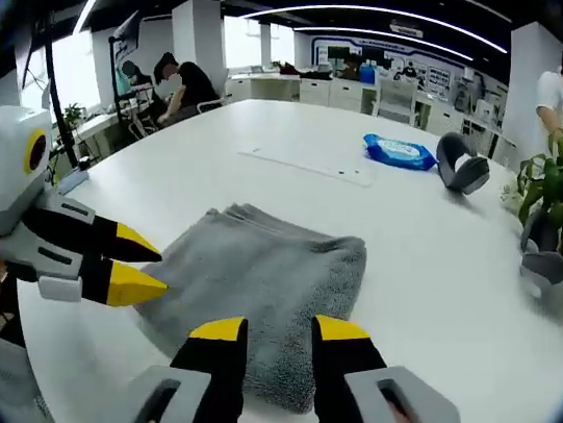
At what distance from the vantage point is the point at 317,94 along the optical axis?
2434 mm

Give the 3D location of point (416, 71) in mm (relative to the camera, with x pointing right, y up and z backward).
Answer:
(3493, 3616, -3987)

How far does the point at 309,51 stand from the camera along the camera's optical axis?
17.641 ft

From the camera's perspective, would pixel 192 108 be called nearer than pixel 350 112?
No

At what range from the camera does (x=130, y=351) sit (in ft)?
0.46

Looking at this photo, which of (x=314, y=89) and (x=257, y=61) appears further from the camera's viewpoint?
(x=257, y=61)

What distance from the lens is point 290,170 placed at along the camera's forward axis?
0.41 metres

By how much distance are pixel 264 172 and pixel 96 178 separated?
1.535ft

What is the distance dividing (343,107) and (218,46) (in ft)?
10.73

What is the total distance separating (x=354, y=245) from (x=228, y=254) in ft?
0.38

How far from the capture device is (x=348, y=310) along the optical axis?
15.5cm

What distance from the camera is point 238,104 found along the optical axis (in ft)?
3.18

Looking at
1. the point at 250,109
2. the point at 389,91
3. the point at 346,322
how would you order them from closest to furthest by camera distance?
the point at 346,322
the point at 250,109
the point at 389,91

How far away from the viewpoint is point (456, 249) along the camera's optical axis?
0.797 ft

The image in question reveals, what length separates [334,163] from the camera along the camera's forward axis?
43.4 centimetres

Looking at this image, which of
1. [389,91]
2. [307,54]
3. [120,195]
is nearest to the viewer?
[120,195]

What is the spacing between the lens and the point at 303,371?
116 millimetres

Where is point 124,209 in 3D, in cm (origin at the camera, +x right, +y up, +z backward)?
(-27.7, 0.6, -31.8)

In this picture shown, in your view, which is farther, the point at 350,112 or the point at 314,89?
the point at 314,89

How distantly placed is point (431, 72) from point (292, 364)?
6450 millimetres

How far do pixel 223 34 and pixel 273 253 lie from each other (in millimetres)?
5284

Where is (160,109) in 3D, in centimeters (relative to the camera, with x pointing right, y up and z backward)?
(-129.4, 112.3, -194.9)

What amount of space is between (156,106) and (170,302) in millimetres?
2454
